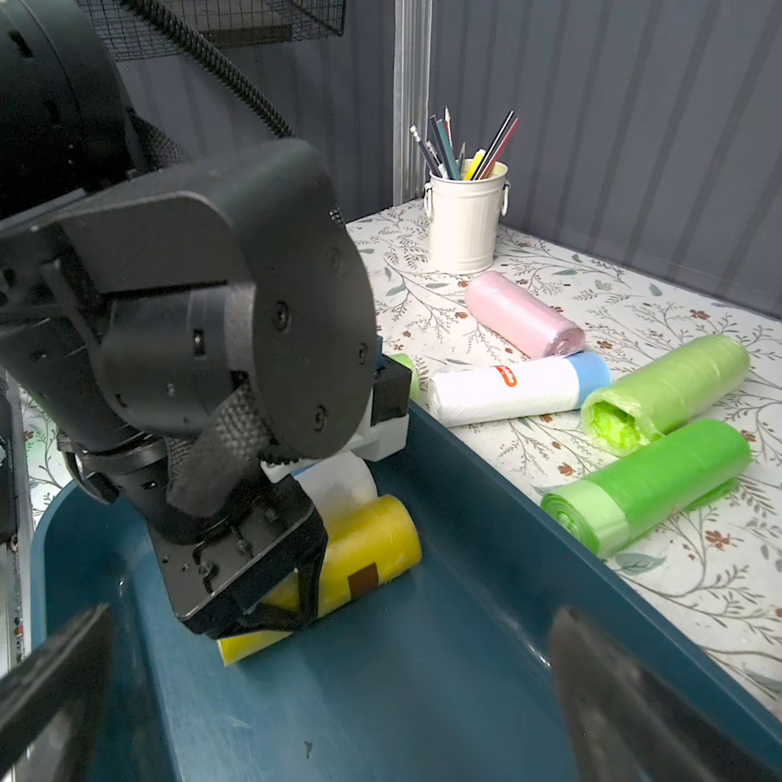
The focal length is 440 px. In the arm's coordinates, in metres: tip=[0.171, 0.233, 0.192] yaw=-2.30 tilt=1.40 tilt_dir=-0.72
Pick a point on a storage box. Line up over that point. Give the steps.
Storage box: pixel (440, 643)
Spot straight below the gripper: below the image
Gap right in the image: about 0.048 m
Gap up in the image: about 0.077 m
Image right, in the arm's axes = (cos(yaw), sin(yaw)) = (cos(-2.30), sin(-2.30)) = (-0.666, -0.746)
Image up, in the arm's axes = (-sin(yaw), cos(yaw)) = (0.746, -0.666)
Move = gap right * image right + gap up * image up = 0.048 * (-0.666, -0.746) + 0.077 * (0.746, -0.666) = (0.025, -0.087) m
Goal = tip + move = (0.171, 0.233) + (0.025, -0.087) = (0.196, 0.146) m
Distance to move = sqrt(0.025^2 + (-0.087)^2) = 0.091 m
Lined up to begin with (within 0.02 m)? 0.091 >= 0.02, so no
